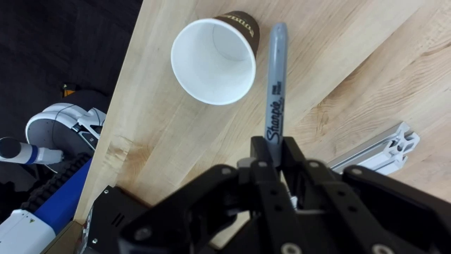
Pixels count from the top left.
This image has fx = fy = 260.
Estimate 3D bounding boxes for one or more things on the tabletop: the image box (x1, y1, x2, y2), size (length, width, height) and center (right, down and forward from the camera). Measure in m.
1. paper cup: [171, 11, 260, 105], [0.088, 0.087, 0.110], [0.003, -0.091, 0.303] m

